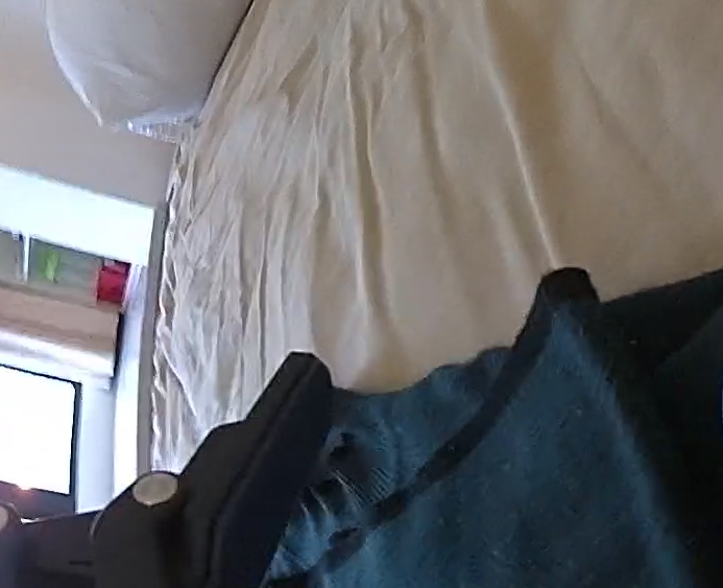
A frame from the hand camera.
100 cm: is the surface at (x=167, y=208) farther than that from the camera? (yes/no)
Yes.
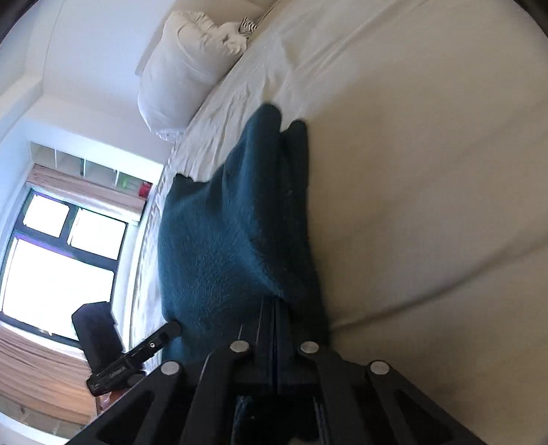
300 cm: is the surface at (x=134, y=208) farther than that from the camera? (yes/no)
No.
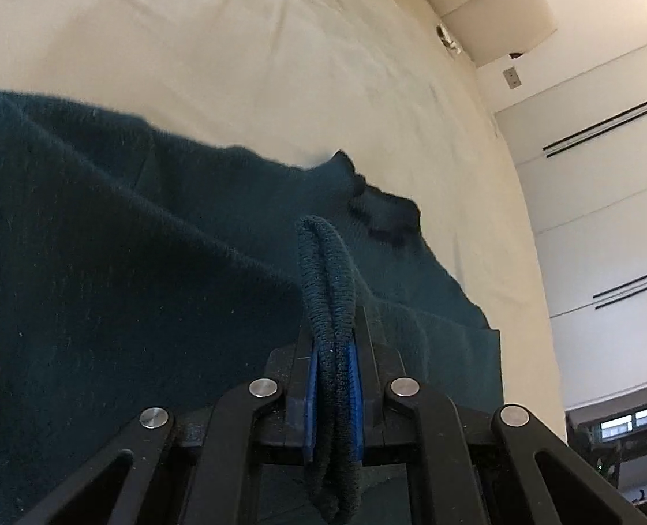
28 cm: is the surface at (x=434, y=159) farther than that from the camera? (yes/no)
Yes.
